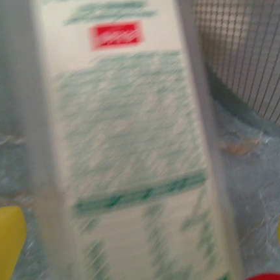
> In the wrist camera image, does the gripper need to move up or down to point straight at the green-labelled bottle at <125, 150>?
up
